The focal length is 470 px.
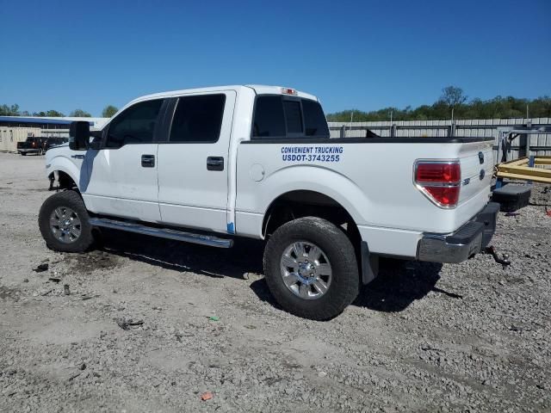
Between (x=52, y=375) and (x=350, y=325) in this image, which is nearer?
(x=52, y=375)

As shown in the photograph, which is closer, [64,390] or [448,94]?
[64,390]

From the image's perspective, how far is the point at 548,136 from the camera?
15.2 meters

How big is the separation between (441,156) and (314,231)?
1257 millimetres

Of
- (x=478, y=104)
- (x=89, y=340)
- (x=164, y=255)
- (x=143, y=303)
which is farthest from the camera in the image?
(x=478, y=104)

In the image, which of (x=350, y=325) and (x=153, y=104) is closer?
(x=350, y=325)

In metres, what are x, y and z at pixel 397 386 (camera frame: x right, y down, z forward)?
(0.84, 1.25, 3.25)

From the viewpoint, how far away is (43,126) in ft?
205

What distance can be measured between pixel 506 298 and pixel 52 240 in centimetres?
582

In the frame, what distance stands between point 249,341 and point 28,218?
281 inches

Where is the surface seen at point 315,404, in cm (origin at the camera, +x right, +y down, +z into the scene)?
(26, 128, 303)

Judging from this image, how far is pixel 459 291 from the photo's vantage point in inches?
201

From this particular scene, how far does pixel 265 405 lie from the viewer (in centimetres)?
302

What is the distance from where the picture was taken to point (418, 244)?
3750 mm

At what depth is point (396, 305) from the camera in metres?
4.76

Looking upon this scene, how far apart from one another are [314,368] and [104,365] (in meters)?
1.57

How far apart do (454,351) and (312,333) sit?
1.16 m

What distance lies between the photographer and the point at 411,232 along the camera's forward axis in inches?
148

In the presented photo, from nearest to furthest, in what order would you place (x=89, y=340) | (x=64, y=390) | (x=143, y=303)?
(x=64, y=390) → (x=89, y=340) → (x=143, y=303)

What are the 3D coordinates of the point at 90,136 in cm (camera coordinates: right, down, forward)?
(-239, -91, 607)

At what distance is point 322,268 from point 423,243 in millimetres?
950

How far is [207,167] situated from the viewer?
4.89m

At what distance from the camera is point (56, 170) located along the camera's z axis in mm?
6598
